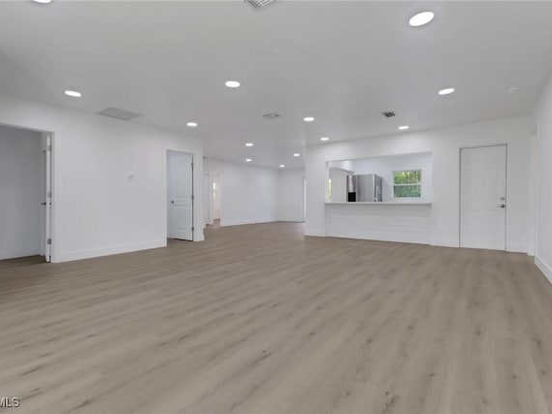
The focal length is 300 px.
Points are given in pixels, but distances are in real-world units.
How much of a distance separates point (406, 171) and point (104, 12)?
31.1ft

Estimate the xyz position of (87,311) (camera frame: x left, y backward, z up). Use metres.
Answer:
(1.72, -2.67, -0.96)

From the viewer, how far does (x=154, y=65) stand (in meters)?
3.46

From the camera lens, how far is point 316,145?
8.36m

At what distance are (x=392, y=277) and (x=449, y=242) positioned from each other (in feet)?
11.2

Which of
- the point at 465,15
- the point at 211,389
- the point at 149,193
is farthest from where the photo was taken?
the point at 149,193

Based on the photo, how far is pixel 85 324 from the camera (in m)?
2.40

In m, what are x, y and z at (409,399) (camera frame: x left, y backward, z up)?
(-0.67, -1.55, -0.97)

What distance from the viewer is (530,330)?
95.7 inches

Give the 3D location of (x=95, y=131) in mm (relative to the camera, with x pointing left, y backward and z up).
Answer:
(3324, -5398, 1391)

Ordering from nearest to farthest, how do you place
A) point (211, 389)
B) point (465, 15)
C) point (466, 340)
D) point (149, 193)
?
point (211, 389), point (466, 340), point (465, 15), point (149, 193)

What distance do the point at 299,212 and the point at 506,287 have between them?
10445 millimetres

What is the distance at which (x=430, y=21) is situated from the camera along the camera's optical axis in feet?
8.88

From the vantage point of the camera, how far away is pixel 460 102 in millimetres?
4934

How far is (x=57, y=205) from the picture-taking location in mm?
4833

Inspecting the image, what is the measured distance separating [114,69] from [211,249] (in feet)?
12.3

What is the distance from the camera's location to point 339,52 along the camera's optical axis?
3.23 metres

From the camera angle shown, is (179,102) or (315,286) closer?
(315,286)

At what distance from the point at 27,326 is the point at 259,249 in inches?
165

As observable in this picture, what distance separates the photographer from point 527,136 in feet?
19.0

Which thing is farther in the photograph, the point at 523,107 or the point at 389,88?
the point at 523,107

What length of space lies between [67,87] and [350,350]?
15.6ft

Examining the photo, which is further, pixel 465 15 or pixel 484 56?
pixel 484 56
